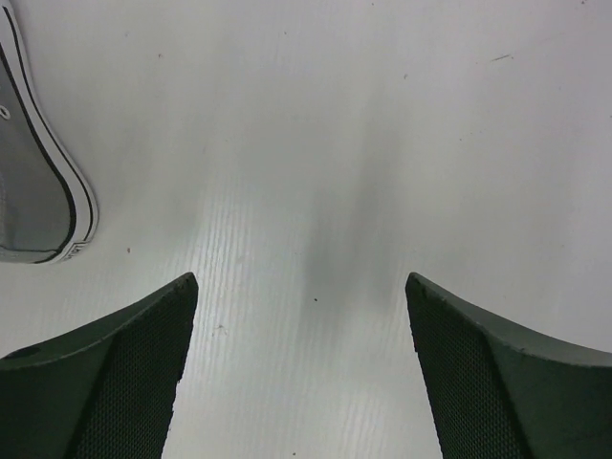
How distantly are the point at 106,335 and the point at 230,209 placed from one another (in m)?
0.170

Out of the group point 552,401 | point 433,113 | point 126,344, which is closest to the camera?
point 552,401

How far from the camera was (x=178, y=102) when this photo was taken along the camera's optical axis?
25.6cm

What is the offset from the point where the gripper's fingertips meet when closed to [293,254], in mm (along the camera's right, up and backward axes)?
(-5, 5, -100)

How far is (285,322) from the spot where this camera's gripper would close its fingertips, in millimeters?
108

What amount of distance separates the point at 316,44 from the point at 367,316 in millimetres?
184

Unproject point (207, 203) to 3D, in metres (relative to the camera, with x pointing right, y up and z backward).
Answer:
(-0.066, 0.018, -0.254)

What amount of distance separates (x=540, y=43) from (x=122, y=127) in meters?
0.284

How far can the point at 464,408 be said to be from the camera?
0.312 ft

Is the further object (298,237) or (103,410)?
(298,237)

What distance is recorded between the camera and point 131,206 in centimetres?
25.8

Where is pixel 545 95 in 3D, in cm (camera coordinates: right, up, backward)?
(15.5, 8.7, -23.8)

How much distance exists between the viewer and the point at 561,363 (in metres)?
0.060

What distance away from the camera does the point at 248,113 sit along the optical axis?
25.3 cm

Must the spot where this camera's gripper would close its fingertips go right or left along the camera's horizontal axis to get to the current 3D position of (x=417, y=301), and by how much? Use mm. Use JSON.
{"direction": "right", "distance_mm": 42}

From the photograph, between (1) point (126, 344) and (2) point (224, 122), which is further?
(2) point (224, 122)

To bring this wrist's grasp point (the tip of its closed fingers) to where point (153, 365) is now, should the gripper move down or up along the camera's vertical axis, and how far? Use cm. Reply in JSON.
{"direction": "down", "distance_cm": 1.8}

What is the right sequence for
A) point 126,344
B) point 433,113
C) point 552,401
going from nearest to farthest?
point 552,401, point 126,344, point 433,113

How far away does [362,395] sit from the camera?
9.61 inches

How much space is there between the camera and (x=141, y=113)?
258 mm

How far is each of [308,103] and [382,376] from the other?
187mm

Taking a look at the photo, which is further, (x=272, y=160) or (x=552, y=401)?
(x=272, y=160)

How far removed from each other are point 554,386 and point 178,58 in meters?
0.275

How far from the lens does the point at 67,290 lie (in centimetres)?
26.0

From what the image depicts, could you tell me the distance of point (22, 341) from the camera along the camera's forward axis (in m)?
0.262

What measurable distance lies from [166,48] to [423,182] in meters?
0.198

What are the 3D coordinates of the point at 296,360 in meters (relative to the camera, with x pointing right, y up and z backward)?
(-0.005, -0.087, -0.248)
